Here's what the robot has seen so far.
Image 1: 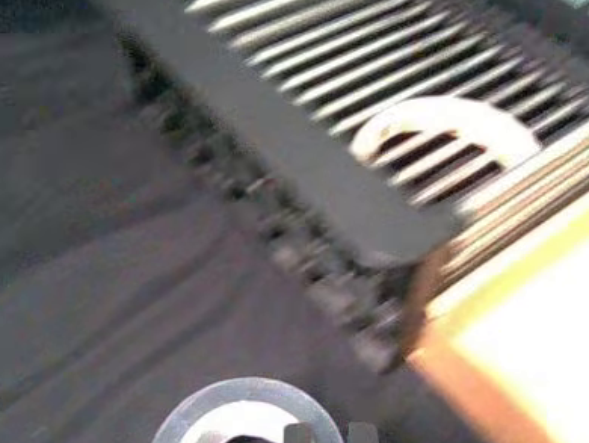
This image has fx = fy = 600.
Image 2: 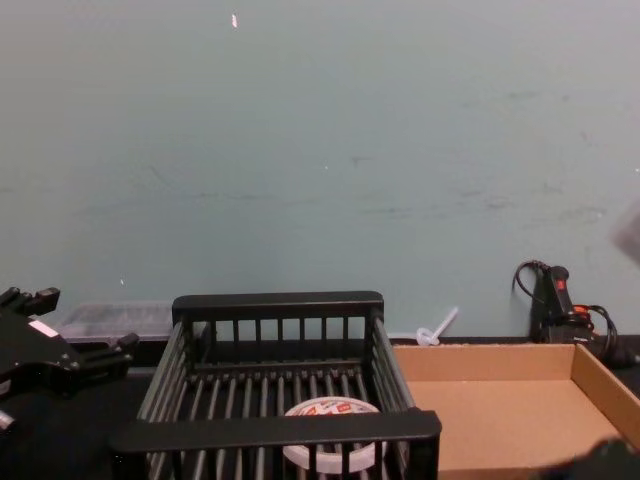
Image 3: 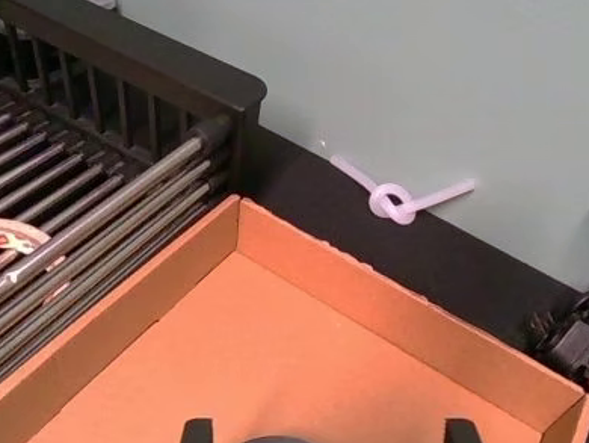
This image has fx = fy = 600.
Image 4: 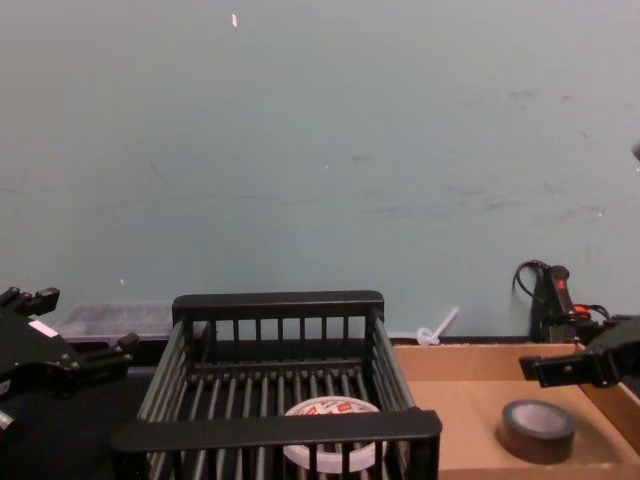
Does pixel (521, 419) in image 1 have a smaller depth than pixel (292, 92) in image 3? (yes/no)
yes
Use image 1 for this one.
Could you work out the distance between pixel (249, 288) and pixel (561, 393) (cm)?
14.3 centimeters
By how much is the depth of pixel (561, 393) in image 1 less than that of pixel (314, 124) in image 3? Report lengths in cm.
16.8 centimeters
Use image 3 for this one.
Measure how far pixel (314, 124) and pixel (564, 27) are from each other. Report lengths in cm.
17.3 centimeters
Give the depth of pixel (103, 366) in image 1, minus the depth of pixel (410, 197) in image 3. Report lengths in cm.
-13.4 centimeters
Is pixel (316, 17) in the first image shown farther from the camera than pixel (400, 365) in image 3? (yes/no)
yes
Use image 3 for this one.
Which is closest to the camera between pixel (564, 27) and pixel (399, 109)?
pixel (564, 27)
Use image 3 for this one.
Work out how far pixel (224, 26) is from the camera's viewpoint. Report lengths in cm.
41.4 centimeters
